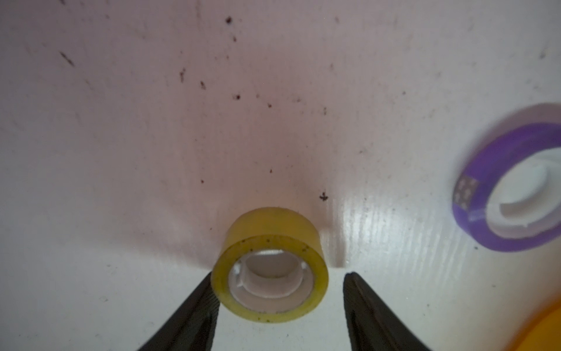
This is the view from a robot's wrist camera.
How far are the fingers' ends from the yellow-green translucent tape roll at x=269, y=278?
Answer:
approx 0.8 centimeters
